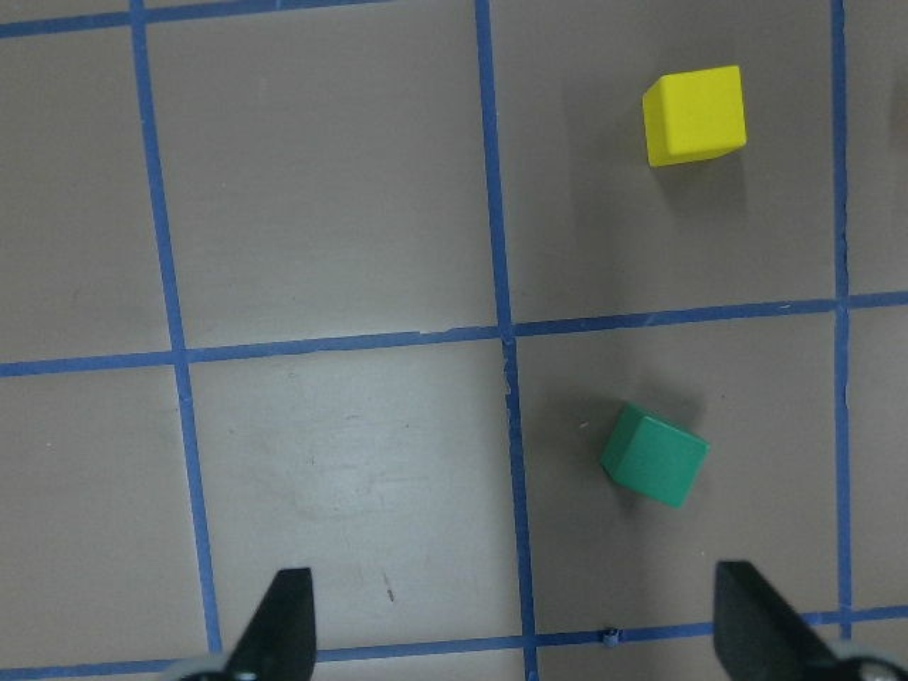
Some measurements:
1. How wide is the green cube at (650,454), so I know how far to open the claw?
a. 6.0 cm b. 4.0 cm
a.
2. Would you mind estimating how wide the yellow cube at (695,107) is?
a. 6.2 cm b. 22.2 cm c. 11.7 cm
a.
